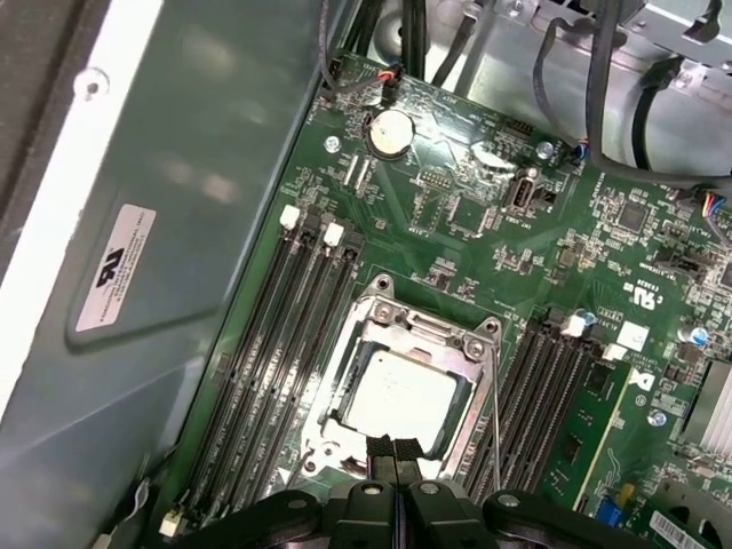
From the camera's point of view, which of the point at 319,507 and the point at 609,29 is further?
the point at 609,29

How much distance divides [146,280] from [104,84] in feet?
0.22

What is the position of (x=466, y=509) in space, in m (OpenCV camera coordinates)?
(0.022, 0.051, 0.100)

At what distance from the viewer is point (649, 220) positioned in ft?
0.71

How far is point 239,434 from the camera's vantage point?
21.3cm

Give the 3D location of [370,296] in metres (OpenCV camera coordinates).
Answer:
(0.002, 0.007, 0.211)

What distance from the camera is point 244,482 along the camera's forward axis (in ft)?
0.70

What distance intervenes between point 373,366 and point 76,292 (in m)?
0.14

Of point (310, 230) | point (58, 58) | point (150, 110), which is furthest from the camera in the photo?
point (310, 230)

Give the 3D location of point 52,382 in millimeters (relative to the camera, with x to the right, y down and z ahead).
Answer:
(-67, 22, 96)

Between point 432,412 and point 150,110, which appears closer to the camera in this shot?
point 150,110

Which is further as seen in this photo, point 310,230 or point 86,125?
point 310,230

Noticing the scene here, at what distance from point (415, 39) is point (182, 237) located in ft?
0.52

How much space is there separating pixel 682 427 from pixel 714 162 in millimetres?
135

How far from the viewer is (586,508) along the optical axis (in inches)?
8.64

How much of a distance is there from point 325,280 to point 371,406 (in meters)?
0.06

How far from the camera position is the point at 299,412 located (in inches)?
8.44

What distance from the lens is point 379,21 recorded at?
22.8cm

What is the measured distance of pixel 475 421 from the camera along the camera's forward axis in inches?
8.51

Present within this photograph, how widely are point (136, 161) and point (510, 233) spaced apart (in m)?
0.17

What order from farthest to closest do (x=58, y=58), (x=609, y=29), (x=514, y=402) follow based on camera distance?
(x=514, y=402) > (x=609, y=29) > (x=58, y=58)

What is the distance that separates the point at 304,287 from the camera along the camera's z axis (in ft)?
0.69

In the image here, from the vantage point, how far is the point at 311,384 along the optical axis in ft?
0.70
